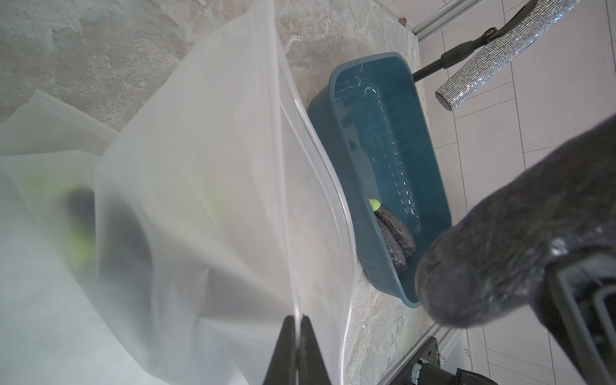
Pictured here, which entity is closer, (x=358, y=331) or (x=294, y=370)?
(x=294, y=370)

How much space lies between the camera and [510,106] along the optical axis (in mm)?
506

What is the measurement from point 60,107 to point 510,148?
77.2 centimetres

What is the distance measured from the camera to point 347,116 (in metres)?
0.372

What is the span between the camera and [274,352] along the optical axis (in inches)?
2.89

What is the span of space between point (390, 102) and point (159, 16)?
14.78 inches

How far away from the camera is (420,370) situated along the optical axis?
0.417 metres

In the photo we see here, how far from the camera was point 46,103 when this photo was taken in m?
0.158

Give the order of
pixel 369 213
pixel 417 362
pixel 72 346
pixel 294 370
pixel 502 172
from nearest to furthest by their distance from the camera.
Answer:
pixel 294 370
pixel 72 346
pixel 369 213
pixel 417 362
pixel 502 172

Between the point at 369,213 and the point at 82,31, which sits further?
the point at 369,213

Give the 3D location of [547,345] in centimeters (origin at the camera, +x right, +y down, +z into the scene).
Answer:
(57.3, 30.8, 49.5)

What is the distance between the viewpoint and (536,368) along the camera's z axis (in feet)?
1.695

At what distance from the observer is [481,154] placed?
55.5 cm

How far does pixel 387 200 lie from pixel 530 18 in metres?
0.289

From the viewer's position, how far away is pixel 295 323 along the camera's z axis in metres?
0.086

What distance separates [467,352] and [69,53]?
3.095 ft

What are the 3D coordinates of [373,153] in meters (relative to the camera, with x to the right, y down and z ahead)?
(0.140, -0.085, 0.409)
